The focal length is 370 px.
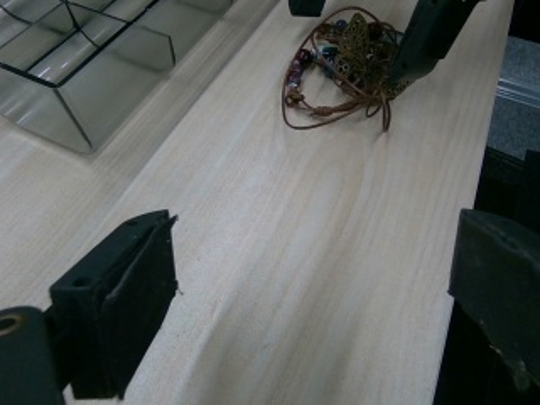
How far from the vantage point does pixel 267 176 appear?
164 mm

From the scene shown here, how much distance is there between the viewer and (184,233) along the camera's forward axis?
14.9 cm

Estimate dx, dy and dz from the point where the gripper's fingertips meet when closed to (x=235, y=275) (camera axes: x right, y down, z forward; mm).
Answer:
(-27, 20, 27)

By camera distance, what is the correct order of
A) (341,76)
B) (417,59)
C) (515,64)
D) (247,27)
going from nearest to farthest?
(417,59) < (341,76) < (247,27) < (515,64)

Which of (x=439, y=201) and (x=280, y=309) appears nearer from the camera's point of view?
(x=280, y=309)

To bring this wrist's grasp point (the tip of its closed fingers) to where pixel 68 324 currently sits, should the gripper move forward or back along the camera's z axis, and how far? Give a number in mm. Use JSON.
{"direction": "back", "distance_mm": 51}

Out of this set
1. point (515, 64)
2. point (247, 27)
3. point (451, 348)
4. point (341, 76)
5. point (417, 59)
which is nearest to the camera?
point (451, 348)

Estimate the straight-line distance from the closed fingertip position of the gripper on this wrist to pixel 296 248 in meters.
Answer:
0.035

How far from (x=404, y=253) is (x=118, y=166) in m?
0.128

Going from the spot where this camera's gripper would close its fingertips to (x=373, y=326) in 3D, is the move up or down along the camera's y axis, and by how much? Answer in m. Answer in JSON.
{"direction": "down", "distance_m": 0.037}

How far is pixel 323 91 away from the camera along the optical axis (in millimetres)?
192

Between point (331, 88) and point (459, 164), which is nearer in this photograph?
point (459, 164)

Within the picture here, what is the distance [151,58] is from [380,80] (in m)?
0.112

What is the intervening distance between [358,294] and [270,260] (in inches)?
1.41

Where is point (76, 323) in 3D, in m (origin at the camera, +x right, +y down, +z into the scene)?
(-0.032, 0.020, 0.062)

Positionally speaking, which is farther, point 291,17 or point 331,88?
point 291,17

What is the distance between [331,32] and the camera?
21.2 centimetres

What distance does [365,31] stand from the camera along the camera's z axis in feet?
0.635

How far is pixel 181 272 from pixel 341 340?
64mm

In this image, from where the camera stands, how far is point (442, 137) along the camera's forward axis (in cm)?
17.7

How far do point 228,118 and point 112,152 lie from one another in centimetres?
5.6

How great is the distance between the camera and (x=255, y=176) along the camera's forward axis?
0.164 metres

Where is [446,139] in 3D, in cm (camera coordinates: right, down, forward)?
(8.7, -3.1, 17.6)

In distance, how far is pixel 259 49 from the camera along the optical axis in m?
0.208

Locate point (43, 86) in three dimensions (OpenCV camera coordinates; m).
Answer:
(-0.081, -0.042, 0.134)

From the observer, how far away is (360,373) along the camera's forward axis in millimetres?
123

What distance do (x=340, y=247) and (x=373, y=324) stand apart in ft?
0.105
